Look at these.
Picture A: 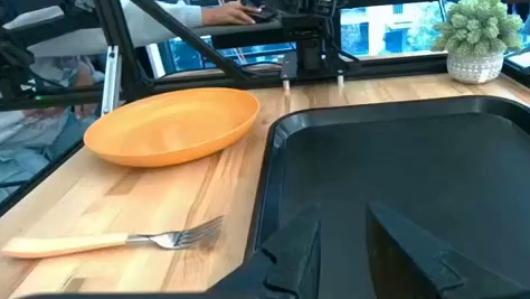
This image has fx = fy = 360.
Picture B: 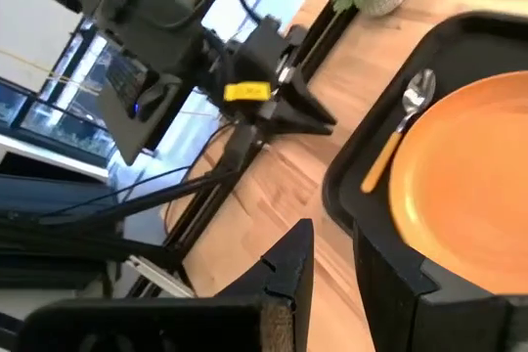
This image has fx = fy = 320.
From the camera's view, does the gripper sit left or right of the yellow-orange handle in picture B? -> left
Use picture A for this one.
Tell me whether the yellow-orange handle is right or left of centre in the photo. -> left
